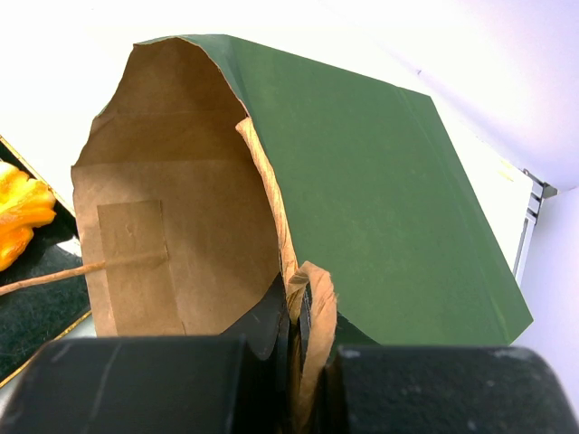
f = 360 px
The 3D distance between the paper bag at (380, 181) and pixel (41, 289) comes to 257 millimetres.
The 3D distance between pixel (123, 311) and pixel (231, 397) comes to 229 millimetres.
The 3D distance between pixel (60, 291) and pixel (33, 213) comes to 61 millimetres.
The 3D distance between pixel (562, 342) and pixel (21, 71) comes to 585 millimetres.
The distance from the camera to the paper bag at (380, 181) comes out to 221 millimetres.
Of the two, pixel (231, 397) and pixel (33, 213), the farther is pixel (33, 213).
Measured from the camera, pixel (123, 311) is 229 millimetres away.
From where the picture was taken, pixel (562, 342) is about 370 millimetres away.
